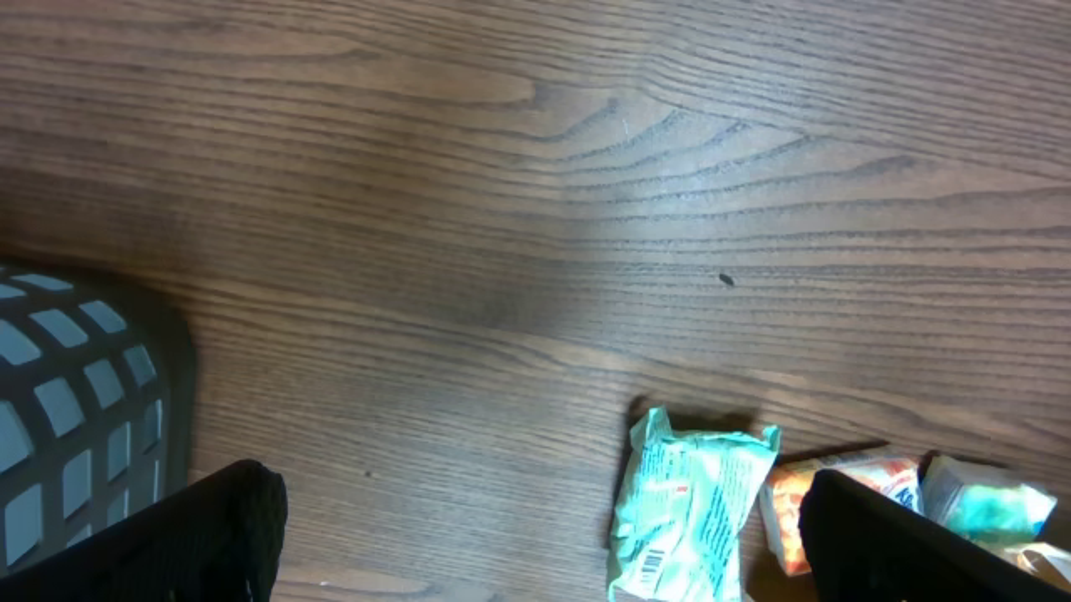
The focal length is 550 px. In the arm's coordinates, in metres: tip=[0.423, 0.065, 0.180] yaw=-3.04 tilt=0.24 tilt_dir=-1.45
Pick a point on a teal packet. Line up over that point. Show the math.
Teal packet: at (696, 470)
Spot straight below the gripper: (537, 292)
Error right in the image ≈ 0.079 m
Error up in the image ≈ -0.082 m
Image right, in the arm's axes = (cos(yaw), sin(yaw)) = (cos(-3.04), sin(-3.04)) = (-0.995, -0.101)
Image up, in the arm's axes = (-sin(yaw), cos(yaw)) = (0.101, -0.995)
Move = error right × image right + error up × image up = 0.079 × (-0.995, -0.101) + (-0.082) × (0.101, -0.995) = (-0.087, 0.074) m
New position = tip + move = (0.423, 0.065) + (-0.087, 0.074) = (0.336, 0.139) m
Length of the move = √((-0.087)² + 0.074²) = 0.114 m
Lined up to begin with (within 0.02 m)? 0.114 ≥ 0.02, so no
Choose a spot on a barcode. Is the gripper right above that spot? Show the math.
Barcode: at (653, 562)
Spot straight below the gripper: (537, 292)
Error right in the image ≈ 0.063 m
Error up in the image ≈ -0.141 m
Image right, in the arm's axes = (cos(yaw), sin(yaw)) = (cos(-3.04), sin(-3.04)) = (-0.995, -0.101)
Image up, in the arm's axes = (-sin(yaw), cos(yaw)) = (0.101, -0.995)
Move = error right × image right + error up × image up = 0.063 × (-0.995, -0.101) + (-0.141) × (0.101, -0.995) = (-0.077, 0.134) m
New position = tip + move = (0.423, 0.065) + (-0.077, 0.134) = (0.346, 0.199) m
Length of the move = √((-0.077)² + 0.134²) = 0.155 m
Lined up (within 0.02 m)? 0.155 ≥ 0.02, so no
